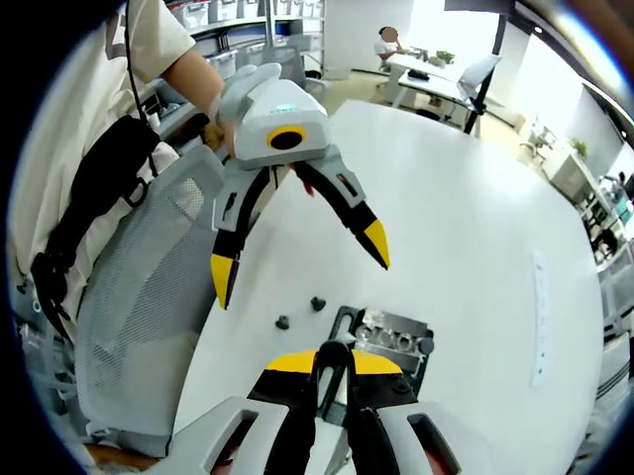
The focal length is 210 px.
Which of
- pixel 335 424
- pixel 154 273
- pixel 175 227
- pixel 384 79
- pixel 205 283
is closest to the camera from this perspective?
pixel 335 424

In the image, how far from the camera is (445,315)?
266mm

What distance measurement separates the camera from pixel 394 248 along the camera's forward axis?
31.8 cm

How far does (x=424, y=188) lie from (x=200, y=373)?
513 millimetres

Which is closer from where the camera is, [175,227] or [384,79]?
[175,227]

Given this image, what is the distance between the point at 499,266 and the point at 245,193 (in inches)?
16.93

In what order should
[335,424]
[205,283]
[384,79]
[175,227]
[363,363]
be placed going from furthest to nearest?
[384,79] → [205,283] → [175,227] → [335,424] → [363,363]

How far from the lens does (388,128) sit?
0.499 m

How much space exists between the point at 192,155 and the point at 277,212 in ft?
0.567

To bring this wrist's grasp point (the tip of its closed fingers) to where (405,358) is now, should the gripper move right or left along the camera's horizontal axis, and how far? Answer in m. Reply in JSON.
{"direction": "right", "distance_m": 0.085}

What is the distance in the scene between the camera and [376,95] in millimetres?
2392

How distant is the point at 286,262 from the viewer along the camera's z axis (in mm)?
306

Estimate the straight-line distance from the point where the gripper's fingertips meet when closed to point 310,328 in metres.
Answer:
0.146

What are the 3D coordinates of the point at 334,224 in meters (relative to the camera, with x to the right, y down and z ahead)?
(0.013, -0.042, 0.339)

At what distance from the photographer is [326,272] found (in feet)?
0.983

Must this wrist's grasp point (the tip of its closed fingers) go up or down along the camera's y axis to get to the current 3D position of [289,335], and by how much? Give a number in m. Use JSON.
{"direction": "down", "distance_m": 0.051}

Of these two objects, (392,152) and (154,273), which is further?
(392,152)

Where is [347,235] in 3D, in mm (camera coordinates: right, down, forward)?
(32, -24, 329)

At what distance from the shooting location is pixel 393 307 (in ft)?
0.904

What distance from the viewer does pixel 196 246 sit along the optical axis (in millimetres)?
289

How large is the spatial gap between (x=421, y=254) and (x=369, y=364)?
0.267 m

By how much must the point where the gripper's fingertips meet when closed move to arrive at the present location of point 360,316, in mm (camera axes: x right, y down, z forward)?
(36, 18, 118)

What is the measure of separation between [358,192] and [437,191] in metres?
0.290

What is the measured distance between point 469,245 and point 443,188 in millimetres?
141

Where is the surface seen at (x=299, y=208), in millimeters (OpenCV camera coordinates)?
(-46, -72, 353)

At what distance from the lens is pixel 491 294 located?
0.277 metres

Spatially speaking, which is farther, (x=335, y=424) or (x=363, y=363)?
(x=335, y=424)
